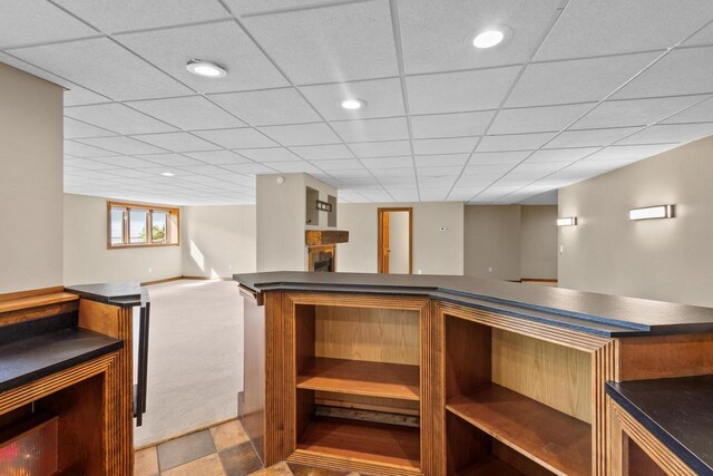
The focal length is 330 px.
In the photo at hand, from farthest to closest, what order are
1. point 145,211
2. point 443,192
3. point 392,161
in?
1. point 145,211
2. point 443,192
3. point 392,161

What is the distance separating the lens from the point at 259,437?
2.10m

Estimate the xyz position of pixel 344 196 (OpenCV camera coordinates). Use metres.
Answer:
(-0.27, -0.95, 7.61)

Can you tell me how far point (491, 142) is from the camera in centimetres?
319

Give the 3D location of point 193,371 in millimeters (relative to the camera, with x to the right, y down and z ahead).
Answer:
(-1759, 1441, 3578)

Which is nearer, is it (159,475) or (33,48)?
(33,48)

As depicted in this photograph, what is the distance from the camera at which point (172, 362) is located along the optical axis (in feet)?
12.6

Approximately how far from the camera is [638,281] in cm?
397

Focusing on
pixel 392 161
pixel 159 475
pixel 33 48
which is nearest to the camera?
pixel 33 48

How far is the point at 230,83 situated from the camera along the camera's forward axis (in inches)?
78.2

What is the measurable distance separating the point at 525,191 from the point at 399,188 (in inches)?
100

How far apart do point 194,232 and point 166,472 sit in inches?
364

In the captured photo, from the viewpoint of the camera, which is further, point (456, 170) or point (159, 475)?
point (456, 170)

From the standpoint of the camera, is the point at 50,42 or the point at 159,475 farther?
the point at 159,475

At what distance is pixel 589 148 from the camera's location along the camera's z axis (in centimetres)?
344

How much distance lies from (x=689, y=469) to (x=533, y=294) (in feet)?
2.87

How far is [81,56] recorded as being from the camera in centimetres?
169

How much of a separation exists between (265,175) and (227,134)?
1.86 m

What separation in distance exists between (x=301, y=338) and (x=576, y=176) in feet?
16.1

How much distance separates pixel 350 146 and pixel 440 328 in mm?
2228

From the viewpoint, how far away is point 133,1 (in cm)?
129

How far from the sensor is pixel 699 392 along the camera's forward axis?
0.98m

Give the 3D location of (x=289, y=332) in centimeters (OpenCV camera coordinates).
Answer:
(-40, 56, 198)
